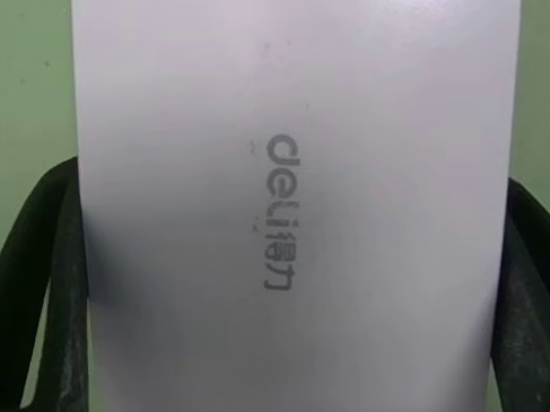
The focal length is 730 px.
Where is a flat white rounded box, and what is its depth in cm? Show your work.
Pixel: (297, 79)
Edge pixels: (80, 180), (506, 180)
Size in the image = 506 - 80 = 426 px
Real size ≈ 5.8 cm
Distance = focal length × real size / size in the image = 730 × 5.8 / 426 = 9.9 cm
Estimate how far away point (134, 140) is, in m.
0.10
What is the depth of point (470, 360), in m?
0.10
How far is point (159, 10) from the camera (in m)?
0.10
